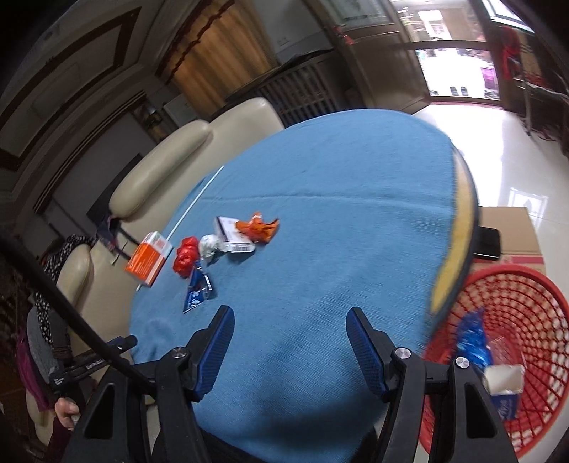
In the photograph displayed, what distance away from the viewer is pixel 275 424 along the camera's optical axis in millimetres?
156

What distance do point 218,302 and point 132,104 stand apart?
506.1 centimetres

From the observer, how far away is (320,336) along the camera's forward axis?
19.9cm

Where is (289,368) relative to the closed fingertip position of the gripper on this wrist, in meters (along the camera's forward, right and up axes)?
(0.062, 0.000, -0.077)

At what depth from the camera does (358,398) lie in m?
0.14

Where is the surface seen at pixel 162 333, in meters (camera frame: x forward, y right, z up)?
(0.327, -0.227, -0.148)

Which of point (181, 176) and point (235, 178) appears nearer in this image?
point (235, 178)

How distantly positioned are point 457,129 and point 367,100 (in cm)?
80.2

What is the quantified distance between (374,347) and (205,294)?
294mm

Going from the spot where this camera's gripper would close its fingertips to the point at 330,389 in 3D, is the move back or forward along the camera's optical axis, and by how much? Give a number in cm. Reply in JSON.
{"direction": "forward", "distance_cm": 3.0}

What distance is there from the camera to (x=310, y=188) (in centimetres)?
37.5

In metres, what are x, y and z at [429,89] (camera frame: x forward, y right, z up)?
(1.537, 1.564, 1.786)

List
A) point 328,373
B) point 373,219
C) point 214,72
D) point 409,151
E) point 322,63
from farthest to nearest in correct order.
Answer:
point 214,72
point 322,63
point 409,151
point 373,219
point 328,373

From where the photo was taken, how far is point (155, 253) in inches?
19.31

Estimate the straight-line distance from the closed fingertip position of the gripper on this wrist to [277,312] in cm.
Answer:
11.9

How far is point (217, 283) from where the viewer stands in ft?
1.10

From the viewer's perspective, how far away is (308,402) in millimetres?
160

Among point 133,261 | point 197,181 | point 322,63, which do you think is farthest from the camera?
point 322,63

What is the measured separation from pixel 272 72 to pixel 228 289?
2279mm

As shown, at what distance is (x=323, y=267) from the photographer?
251 millimetres

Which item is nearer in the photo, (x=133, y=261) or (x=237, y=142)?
(x=133, y=261)

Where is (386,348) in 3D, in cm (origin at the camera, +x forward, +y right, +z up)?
(7.8, 4.1, -4.1)

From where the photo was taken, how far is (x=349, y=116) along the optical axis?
0.53 metres

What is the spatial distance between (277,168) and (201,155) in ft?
1.55

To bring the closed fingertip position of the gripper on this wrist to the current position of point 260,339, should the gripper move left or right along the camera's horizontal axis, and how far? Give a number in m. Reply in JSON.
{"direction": "left", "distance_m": 0.032}

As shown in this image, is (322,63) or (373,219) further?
(322,63)

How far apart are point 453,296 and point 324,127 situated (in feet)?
1.85
